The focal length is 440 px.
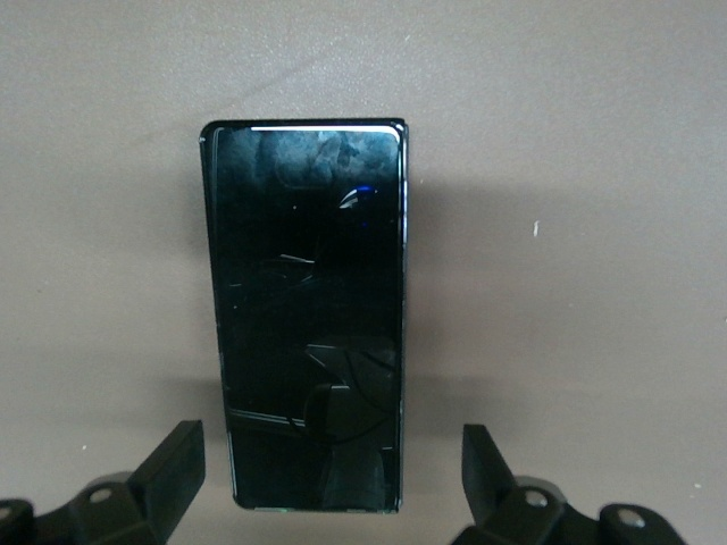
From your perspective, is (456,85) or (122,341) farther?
(122,341)

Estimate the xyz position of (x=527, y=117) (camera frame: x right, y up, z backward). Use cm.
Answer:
(5.7, 5.6, -15.5)

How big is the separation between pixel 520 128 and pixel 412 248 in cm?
5.8

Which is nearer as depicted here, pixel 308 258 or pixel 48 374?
pixel 308 258

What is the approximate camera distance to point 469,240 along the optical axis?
0.167 metres

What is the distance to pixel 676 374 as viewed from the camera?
0.592 feet

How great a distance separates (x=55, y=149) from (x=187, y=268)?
6.3 cm

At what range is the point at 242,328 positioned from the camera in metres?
0.164

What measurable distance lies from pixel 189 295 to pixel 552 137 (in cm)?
15.0

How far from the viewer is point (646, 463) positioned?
191 mm

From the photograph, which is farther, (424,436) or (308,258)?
(424,436)

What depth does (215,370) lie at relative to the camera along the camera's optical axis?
7.15 inches

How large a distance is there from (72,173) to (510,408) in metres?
0.195

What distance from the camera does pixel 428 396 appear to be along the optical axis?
0.606 ft

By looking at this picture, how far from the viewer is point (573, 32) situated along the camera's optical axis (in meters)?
0.148

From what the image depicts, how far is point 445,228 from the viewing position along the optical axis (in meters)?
0.166

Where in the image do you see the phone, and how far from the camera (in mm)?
[308, 308], 161 mm

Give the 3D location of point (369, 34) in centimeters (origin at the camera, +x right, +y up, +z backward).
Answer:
(0.1, 8.2, -14.9)
